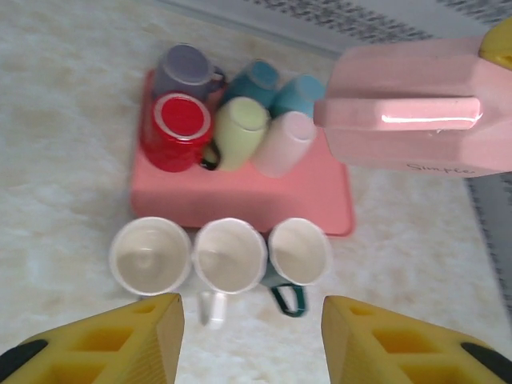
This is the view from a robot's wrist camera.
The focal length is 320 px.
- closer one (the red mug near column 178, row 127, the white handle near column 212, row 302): white handle
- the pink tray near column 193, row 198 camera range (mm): 471
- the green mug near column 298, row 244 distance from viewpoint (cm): 41.8
